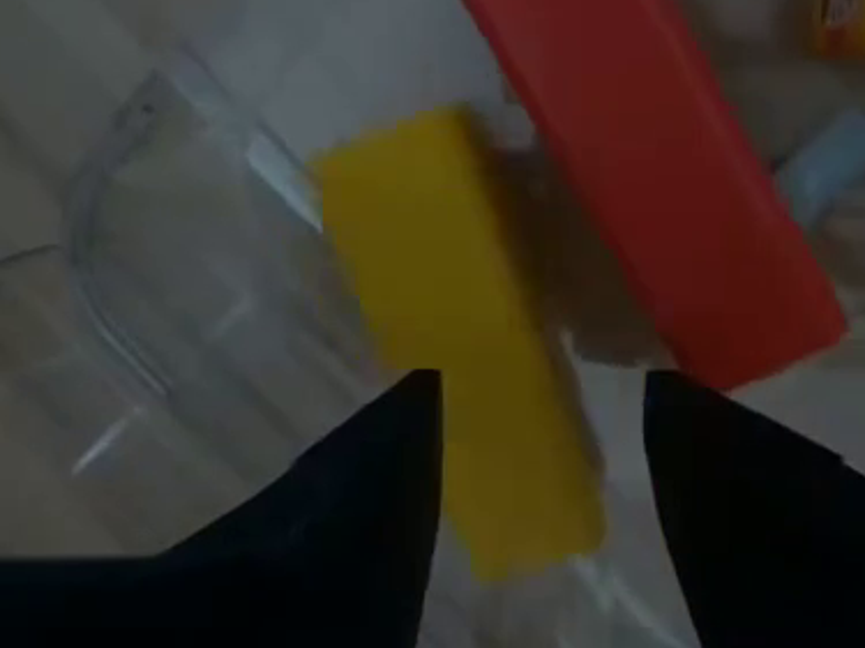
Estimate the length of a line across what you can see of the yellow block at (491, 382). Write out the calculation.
True size ≈ 7.3 cm
Edge pixels: (383, 131), (567, 559)
Size in pixels = √((567 - 383)² + (559 - 131)²) = 466 px
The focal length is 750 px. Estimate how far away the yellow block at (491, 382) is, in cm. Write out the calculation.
Depth = focal length × true size / size in pixels = 750 × 7.3 / 466 = 11.7 cm
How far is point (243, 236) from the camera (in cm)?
13.4
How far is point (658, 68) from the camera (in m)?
0.097
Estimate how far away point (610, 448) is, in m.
0.133
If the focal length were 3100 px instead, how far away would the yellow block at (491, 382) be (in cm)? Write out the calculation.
Depth = focal length × true size / size in pixels = 3100 × 7.3 / 466 = 48.6 cm
